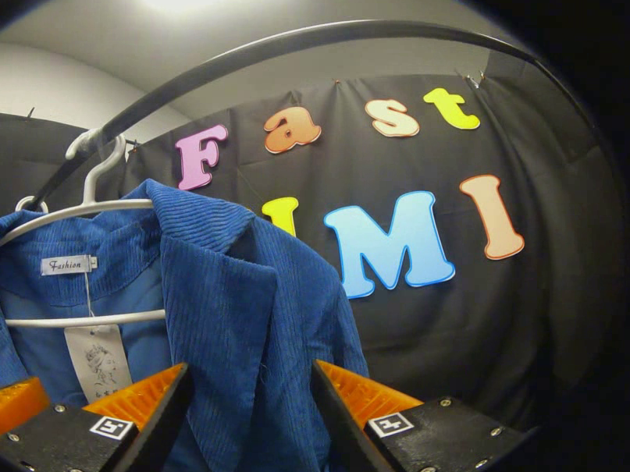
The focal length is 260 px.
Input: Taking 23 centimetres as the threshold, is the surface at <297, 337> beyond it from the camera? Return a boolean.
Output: False
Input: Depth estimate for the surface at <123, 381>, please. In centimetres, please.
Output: 12 centimetres.
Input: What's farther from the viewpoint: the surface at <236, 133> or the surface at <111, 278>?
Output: The surface at <236, 133>.
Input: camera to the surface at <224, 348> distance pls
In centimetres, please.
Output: 12 centimetres.
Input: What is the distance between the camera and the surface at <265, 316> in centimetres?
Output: 15 centimetres.
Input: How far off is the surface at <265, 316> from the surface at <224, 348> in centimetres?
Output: 4 centimetres.
